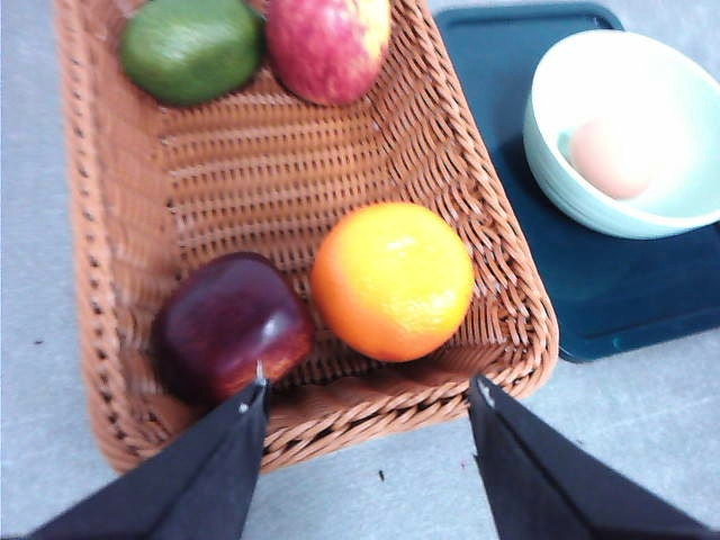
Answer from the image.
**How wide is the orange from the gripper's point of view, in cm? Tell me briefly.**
7.4cm

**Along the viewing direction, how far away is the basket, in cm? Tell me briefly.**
It's about 30.1cm away.

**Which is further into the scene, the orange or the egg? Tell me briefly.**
I think the egg.

